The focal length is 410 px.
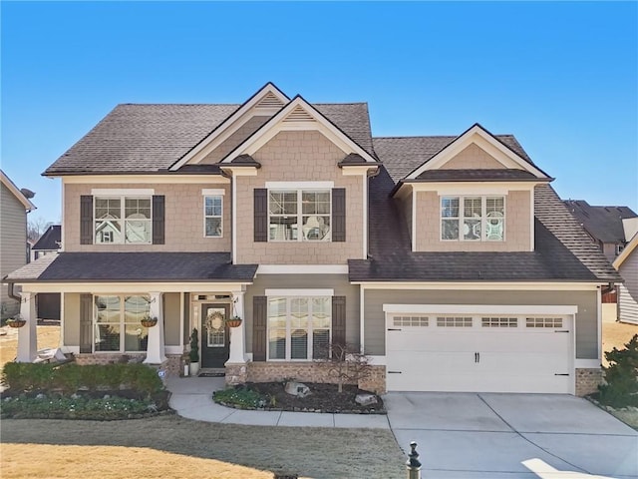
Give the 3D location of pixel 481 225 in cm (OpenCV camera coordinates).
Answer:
(478, -42, 1214)

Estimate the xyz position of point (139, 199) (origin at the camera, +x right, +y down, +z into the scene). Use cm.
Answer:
(-572, -128, 1315)

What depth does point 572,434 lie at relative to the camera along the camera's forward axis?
8.70 meters

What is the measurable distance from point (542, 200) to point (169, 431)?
1323cm

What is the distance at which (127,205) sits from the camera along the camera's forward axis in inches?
517

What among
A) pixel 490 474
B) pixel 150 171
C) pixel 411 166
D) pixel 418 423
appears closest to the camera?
pixel 490 474

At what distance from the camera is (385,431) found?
8.62 m

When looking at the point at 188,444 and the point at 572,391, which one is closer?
the point at 188,444

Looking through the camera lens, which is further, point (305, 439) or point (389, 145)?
point (389, 145)

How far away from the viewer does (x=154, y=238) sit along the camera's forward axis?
42.8 ft

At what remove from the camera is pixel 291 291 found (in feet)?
38.4

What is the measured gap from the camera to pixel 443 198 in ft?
40.0

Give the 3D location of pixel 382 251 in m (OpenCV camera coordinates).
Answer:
(1.88, 0.37, 12.31)

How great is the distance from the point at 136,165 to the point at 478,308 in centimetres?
1119

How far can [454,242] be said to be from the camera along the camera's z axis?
479 inches

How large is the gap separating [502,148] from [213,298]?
9.84 meters

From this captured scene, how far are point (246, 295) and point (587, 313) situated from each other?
9358mm

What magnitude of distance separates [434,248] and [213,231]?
268 inches

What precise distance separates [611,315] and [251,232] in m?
24.8

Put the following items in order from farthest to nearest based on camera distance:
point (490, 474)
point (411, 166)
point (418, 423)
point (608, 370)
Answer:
point (411, 166) → point (608, 370) → point (418, 423) → point (490, 474)

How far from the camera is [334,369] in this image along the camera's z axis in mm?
11195

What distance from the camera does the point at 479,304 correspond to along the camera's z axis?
11.3m

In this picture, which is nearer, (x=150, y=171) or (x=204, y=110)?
(x=150, y=171)
